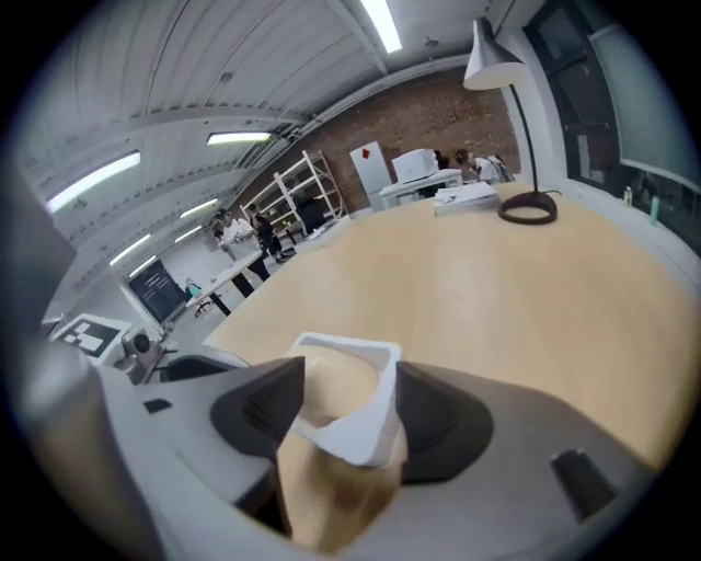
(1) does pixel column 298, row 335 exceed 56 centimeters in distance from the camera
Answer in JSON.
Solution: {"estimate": false}
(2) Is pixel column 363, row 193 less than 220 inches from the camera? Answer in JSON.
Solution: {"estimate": true}
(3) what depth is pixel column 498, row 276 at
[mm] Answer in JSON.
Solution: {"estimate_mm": 182}
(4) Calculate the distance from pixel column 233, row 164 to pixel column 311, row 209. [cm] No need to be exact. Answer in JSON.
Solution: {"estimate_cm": 265}
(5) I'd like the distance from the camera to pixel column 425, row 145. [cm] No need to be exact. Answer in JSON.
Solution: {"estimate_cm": 249}
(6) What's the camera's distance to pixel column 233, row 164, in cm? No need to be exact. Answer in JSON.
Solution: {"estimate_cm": 311}
